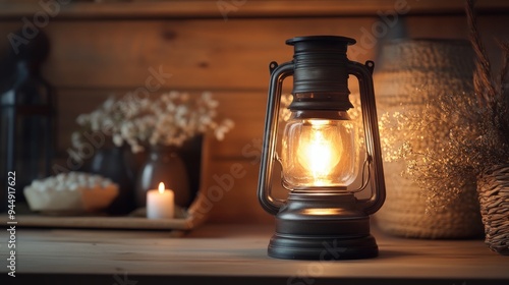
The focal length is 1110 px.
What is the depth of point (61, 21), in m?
1.749
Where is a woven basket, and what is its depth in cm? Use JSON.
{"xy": [402, 99], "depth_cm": 152.9}
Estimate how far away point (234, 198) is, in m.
1.728
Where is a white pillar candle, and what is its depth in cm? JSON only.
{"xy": [160, 203], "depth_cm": 156.8}
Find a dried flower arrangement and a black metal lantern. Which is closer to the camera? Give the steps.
Dried flower arrangement: at (155, 119), depth ≈ 167.5 cm
Black metal lantern: at (321, 156), depth ≈ 140.3 cm
Compare the depths: 140.3 < 167.5
Answer: black metal lantern
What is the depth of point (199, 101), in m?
1.715
